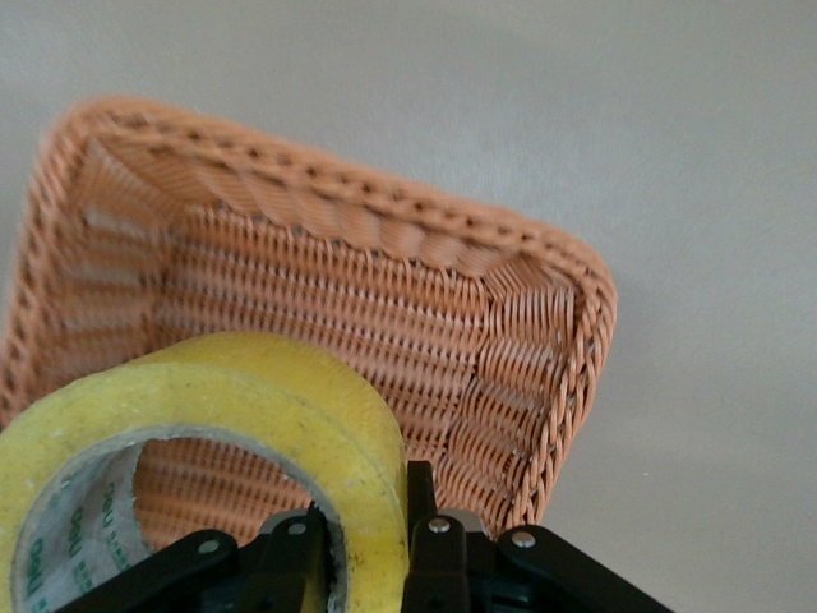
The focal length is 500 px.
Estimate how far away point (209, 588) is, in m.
0.10
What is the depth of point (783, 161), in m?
0.26
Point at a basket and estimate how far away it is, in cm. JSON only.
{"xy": [180, 224], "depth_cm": 24.9}
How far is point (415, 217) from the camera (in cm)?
20.1
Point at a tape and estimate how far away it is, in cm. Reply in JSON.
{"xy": [268, 395], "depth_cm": 10.9}
